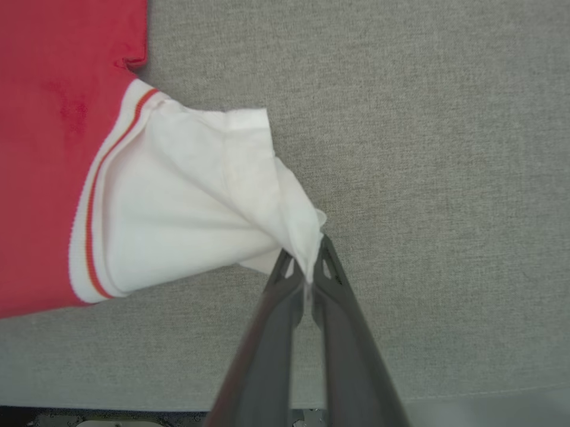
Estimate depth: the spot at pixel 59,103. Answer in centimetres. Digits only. 15.2
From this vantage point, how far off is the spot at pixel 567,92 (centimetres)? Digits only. 14.0
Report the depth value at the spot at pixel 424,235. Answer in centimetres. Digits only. 15.0
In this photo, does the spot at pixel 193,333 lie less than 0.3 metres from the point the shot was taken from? yes
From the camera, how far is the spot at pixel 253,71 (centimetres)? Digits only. 15.0
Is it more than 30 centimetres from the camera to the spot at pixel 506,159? no
